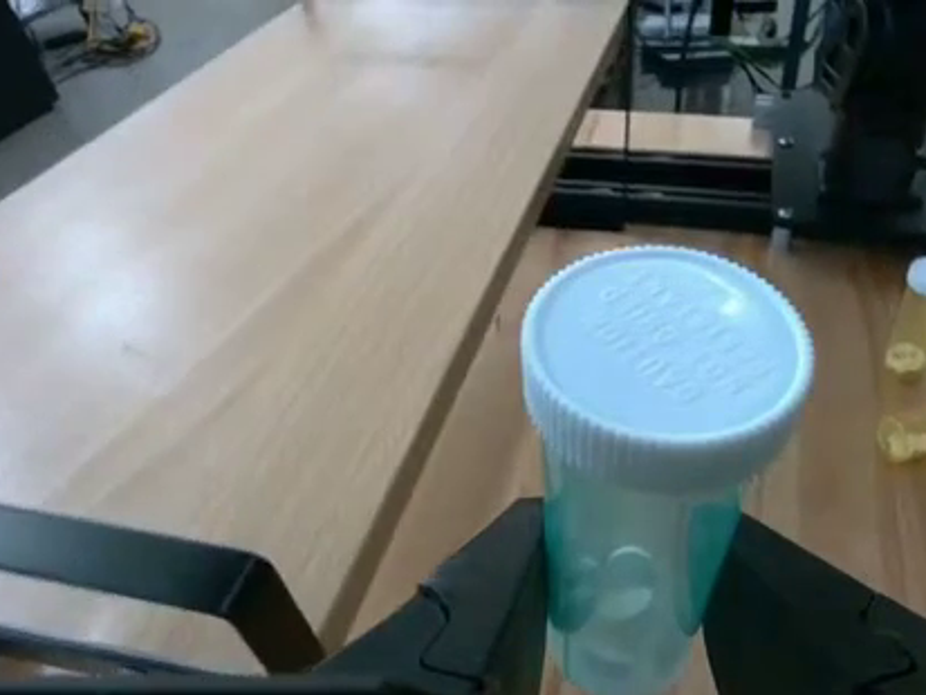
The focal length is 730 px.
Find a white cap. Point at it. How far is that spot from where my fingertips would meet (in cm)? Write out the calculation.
Where the fingertips would meet: at (634, 536), depth: about 11.0 cm
White cap: at (664, 337), depth: about 7.0 cm
Ahead = object depth - fingertip depth = 7.0 - 11.0 = -4.0 cm
Right of the fingertips: about -0.1 cm
Down from the fingertips: about -2.6 cm
Distance = sqrt(ahead^2 + right^2 + down^2) = sqrt((-4.0)^2 + (-0.1)^2 + (-2.6)^2) = 4.8 cm
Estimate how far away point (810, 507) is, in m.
0.325
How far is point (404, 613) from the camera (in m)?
0.069
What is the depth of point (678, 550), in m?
0.079
